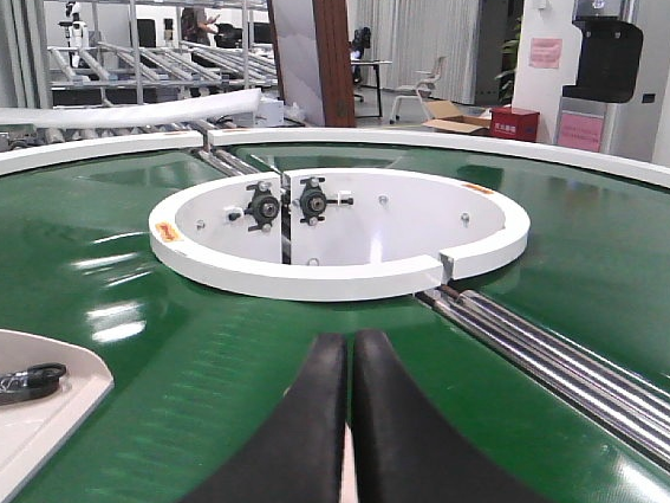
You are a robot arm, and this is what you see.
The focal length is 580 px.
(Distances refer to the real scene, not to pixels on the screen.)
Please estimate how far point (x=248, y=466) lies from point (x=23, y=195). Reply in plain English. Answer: Approximately 1253 millimeters.
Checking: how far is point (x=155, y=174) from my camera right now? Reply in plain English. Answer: Looks like 1347 millimeters.
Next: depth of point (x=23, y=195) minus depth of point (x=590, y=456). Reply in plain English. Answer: That's about 666 millimeters.
